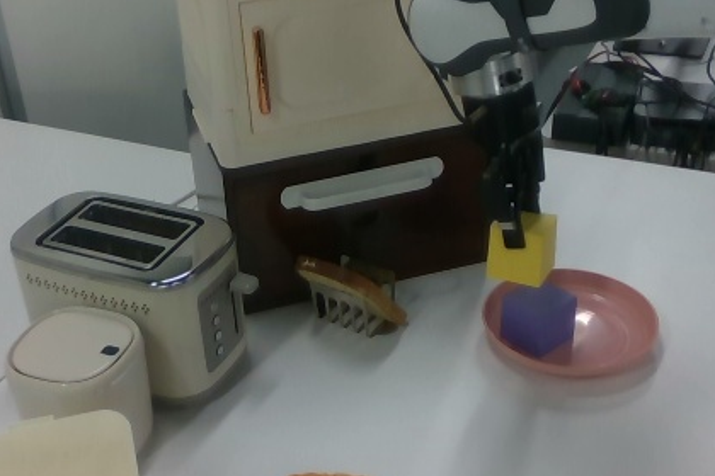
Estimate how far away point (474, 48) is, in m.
0.908
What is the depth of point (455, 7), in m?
0.900
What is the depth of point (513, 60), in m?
1.042
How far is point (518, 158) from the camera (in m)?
1.096
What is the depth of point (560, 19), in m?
0.817
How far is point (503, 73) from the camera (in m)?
1.045
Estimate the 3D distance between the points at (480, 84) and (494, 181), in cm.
10.0
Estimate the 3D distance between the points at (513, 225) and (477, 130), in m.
0.111
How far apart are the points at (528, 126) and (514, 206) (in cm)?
8.7
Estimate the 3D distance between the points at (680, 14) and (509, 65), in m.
0.288
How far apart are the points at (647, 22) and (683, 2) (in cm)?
3.0
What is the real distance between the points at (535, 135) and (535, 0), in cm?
34.6
